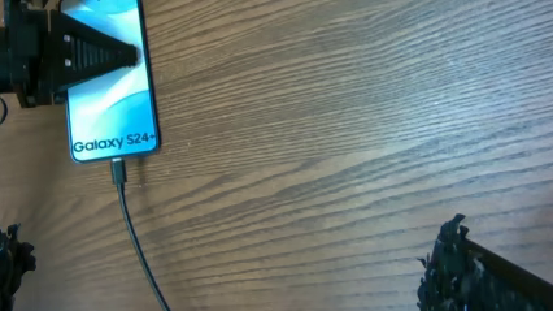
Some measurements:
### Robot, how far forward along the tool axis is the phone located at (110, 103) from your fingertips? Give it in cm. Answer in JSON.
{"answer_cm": 27.1}

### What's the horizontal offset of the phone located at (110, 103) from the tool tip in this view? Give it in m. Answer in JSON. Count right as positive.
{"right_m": -0.107}

